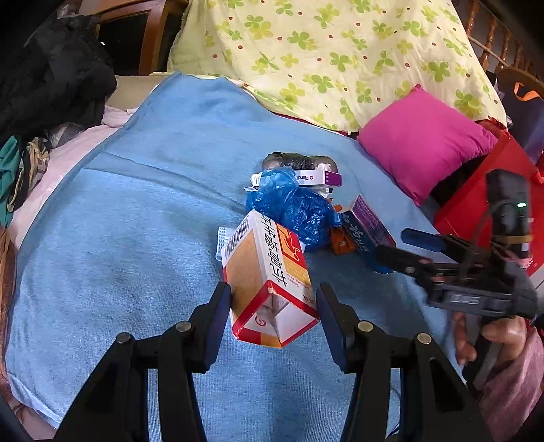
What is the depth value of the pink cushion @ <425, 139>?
40.2 cm
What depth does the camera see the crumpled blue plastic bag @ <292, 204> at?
20.5 cm
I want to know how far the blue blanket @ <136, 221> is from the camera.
19.7 cm
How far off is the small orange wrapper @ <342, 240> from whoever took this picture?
23.8 cm
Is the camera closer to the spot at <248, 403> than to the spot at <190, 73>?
Yep
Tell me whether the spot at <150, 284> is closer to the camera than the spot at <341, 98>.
Yep
